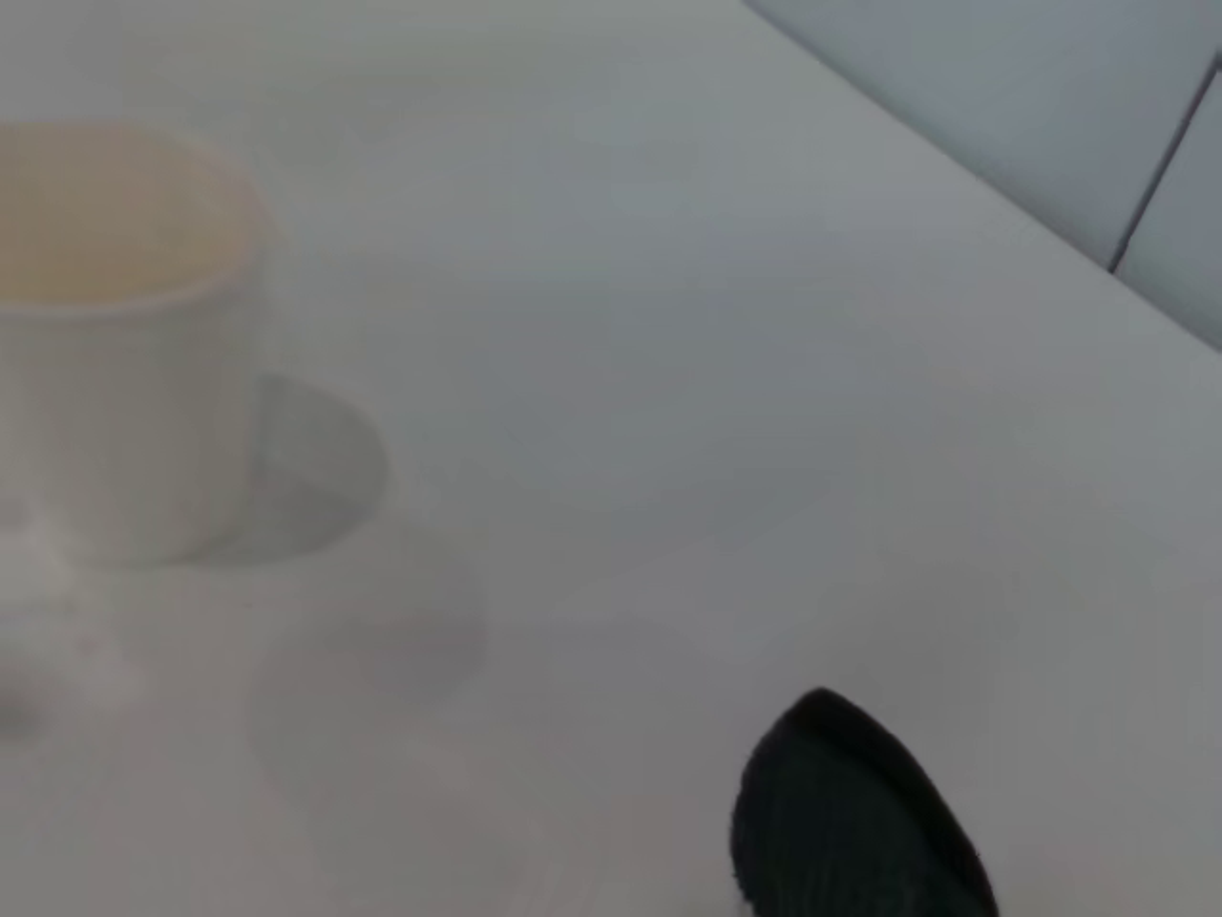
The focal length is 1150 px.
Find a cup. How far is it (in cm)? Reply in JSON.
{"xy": [134, 237], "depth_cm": 26.8}
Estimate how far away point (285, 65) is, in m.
0.454
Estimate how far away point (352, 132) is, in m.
0.426
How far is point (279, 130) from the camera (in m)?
0.420
